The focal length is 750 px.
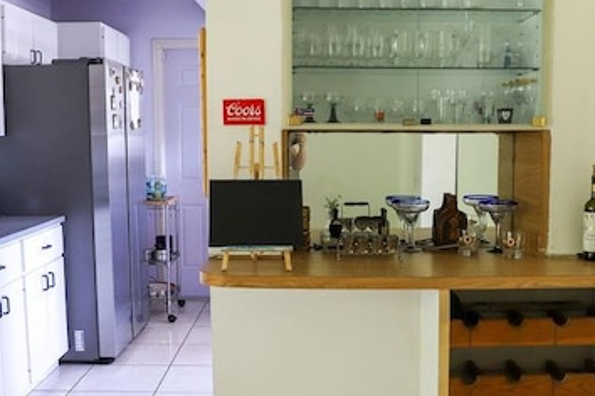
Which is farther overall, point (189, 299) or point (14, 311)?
point (189, 299)

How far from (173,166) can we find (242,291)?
11.6 feet

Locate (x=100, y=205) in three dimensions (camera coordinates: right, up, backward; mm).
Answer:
(-1181, -47, -4481)

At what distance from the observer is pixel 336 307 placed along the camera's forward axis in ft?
9.09

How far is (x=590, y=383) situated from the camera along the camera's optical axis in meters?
2.48

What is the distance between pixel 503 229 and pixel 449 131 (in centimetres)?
45

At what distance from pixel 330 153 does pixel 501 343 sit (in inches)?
38.6

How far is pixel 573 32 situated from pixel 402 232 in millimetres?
1010

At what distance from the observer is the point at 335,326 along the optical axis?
278cm

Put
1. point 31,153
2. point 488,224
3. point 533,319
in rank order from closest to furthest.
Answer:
point 533,319
point 488,224
point 31,153

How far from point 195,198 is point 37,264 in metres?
2.17

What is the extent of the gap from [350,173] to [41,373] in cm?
222

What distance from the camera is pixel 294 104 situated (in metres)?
2.79

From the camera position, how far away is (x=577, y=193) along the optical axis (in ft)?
9.00

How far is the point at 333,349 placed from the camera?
279 cm

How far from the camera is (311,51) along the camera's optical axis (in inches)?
110

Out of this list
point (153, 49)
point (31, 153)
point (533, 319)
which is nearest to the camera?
point (533, 319)

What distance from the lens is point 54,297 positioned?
4283 millimetres

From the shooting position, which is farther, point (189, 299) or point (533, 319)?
point (189, 299)

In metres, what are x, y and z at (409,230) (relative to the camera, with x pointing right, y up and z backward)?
(0.45, -0.13, -3.00)

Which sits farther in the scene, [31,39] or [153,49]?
[153,49]

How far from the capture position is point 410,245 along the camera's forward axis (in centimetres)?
290

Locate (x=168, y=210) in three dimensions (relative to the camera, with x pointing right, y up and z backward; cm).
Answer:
(-100, -10, -584)
